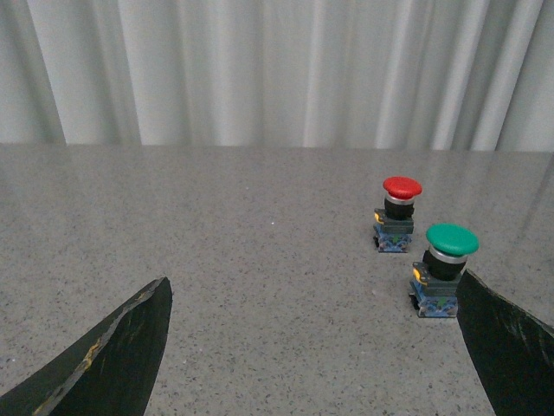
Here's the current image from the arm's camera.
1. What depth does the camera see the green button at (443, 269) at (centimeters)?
26.8 cm.
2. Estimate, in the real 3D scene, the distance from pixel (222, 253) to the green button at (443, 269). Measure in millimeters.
214 mm.
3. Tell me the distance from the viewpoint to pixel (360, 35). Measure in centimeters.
59.7 cm.
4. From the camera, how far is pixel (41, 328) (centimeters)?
27.8 cm.
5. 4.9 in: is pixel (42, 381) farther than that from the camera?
No.
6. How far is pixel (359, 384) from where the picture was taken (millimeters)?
237 mm.
